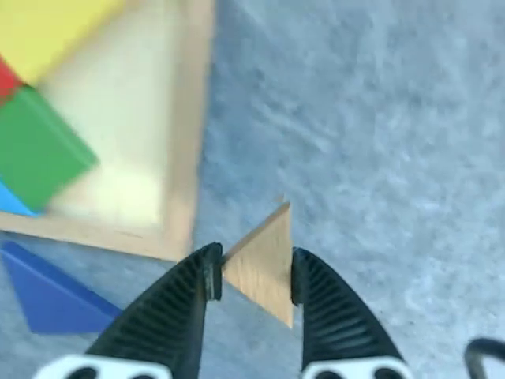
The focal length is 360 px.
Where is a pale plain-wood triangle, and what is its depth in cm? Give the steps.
Position in the image: (268, 294)
Edges: (223, 264), (291, 263)
Apparent size = √((291 - 223)² + (264 - 263)²) = 68 px
Physical size ≈ 2.2 cm
Depth = focal length · physical size / apparent size = 360 · 2.2 / 68 = 11.6 cm
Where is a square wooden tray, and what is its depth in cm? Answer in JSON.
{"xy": [190, 158], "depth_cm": 13.4}
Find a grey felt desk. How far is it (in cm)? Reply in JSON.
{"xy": [379, 118], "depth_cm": 13.4}
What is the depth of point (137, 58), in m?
0.127
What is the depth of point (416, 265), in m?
0.159
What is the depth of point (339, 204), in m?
0.148
